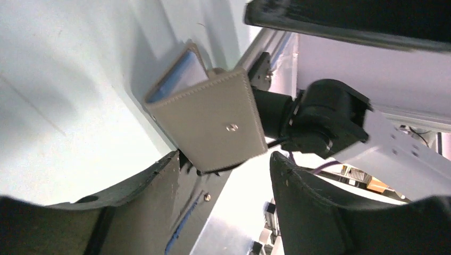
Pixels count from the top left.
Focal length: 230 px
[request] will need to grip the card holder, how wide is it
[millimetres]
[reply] 115 millimetres
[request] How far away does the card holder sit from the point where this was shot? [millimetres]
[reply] 184 millimetres
